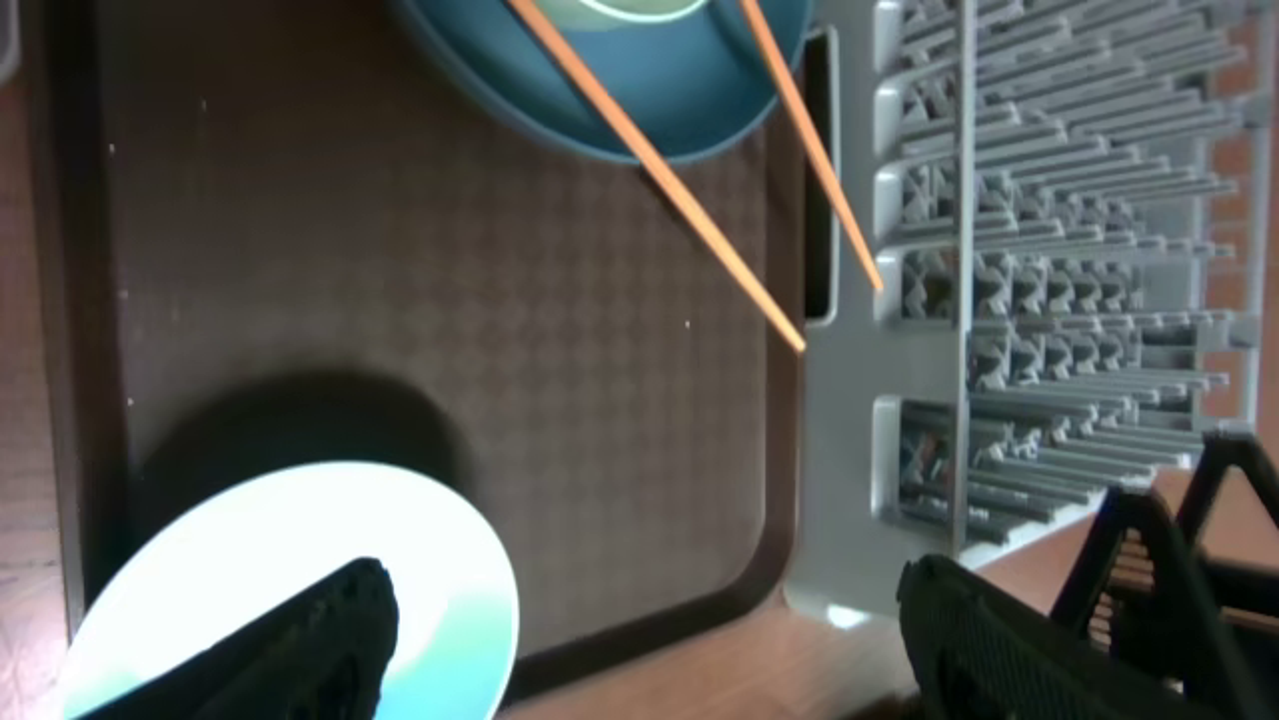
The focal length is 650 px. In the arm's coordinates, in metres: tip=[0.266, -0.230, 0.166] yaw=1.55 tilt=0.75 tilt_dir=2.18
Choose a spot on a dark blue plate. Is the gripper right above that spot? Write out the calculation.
Dark blue plate: at (682, 71)
Going straight down, the gripper lands at: (351, 438)
Gap right in the picture ≈ 0.133 m
Gap up in the picture ≈ 0.155 m
Picture right, in the arm's axes = (cos(yaw), sin(yaw)) = (cos(1.55), sin(1.55)) = (0.021, 1.000)
Picture up, in the arm's axes = (-sin(yaw), cos(yaw)) = (-1.000, 0.021)
Move = gap right * picture right + gap up * picture up = 0.133 * (0.021, 1.000) + 0.155 * (-1.000, 0.021) = (-0.152, 0.136) m
Target = tip + move = (0.266, -0.230) + (-0.152, 0.136) = (0.114, -0.094) m
Length of the move = sqrt((-0.152)^2 + 0.136^2) = 0.204 m
Lined up (within 0.02 m)? 0.204 >= 0.02, so no
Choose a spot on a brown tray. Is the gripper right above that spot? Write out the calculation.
Brown tray: at (356, 281)
Going straight down, the gripper lands at: (351, 438)
Gap right in the picture ≈ 0.003 m
Gap up in the picture ≈ 0.056 m
Picture right, in the arm's axes = (cos(yaw), sin(yaw)) = (cos(1.55), sin(1.55)) = (0.021, 1.000)
Picture up, in the arm's axes = (-sin(yaw), cos(yaw)) = (-1.000, 0.021)
Move = gap right * picture right + gap up * picture up = 0.003 * (0.021, 1.000) + 0.056 * (-1.000, 0.021) = (-0.056, 0.004) m
Target = tip + move = (0.266, -0.230) + (-0.056, 0.004) = (0.210, -0.226) m
Length of the move = sqrt((-0.056)^2 + 0.004^2) = 0.056 m
Lined up (within 0.02 m)? 0.056 >= 0.02, so no
